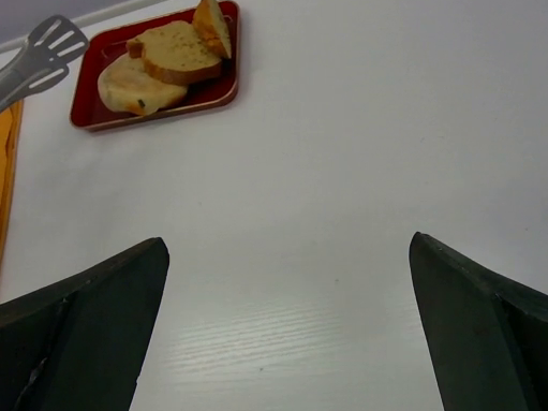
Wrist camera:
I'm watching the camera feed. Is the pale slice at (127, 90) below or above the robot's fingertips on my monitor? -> Above
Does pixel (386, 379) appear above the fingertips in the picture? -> No
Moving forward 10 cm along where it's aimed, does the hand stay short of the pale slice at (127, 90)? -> Yes
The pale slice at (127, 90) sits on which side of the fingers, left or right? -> Left
